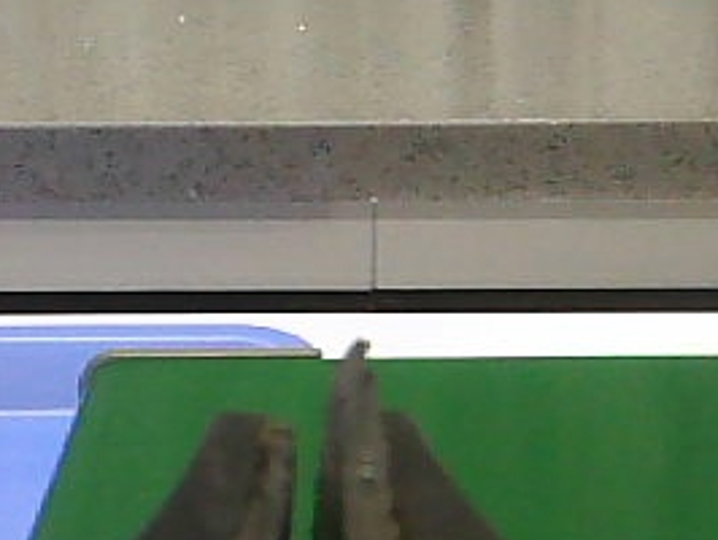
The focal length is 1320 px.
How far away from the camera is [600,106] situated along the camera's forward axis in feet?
2.03

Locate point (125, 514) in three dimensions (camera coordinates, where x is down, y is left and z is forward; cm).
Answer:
(6.7, 6.4, 36.6)

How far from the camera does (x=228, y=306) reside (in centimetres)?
63.9

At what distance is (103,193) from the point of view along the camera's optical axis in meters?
0.61

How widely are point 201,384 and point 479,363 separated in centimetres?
9.2

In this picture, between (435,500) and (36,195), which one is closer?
(435,500)

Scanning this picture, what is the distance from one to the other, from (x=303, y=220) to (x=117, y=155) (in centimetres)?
9.1

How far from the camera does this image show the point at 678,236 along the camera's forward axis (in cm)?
62.2

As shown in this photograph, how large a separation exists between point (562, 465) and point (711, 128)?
0.863 feet

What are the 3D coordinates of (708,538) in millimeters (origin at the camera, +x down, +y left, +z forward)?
(70, -91, 355)

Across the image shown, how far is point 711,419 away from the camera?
0.41 meters

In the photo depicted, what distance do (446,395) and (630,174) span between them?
0.22 meters

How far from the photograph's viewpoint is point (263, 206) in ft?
2.01

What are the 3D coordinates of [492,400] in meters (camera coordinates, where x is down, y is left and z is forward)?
(0.041, -0.042, 0.420)

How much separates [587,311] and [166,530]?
0.56 m

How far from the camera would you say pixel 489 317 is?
0.63 m

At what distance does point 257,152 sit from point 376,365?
0.620ft

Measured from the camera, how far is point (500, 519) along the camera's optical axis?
0.36 metres

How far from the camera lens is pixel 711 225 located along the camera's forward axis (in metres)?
0.62
